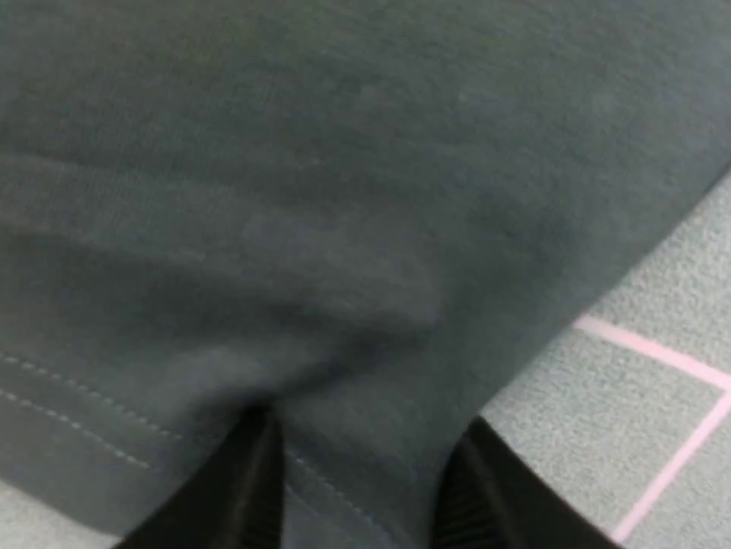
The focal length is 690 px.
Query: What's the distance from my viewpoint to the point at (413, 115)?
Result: That's 9.4 centimeters.
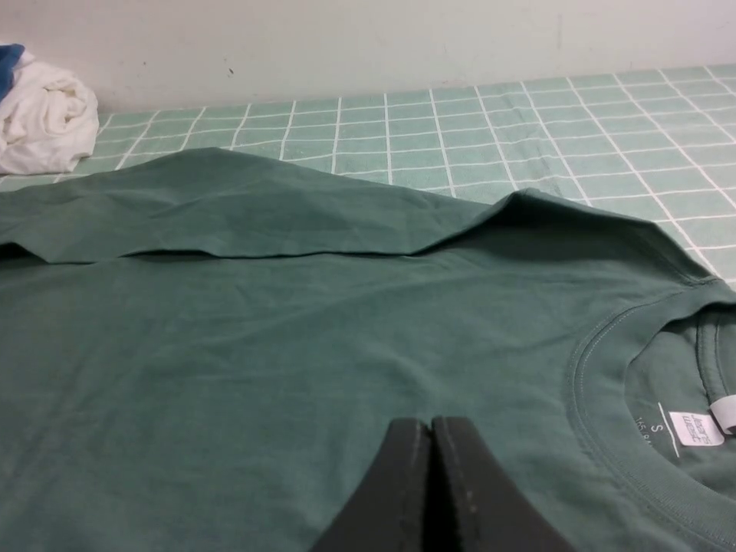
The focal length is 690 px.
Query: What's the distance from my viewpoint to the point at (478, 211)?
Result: That's 49.1 centimeters.
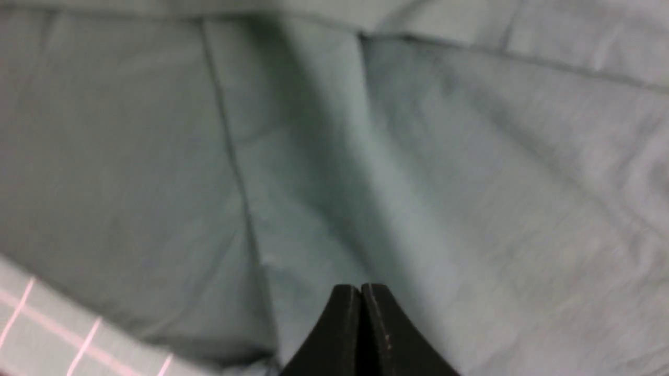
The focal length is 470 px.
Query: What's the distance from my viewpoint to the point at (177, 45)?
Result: That's 26.7 centimeters.
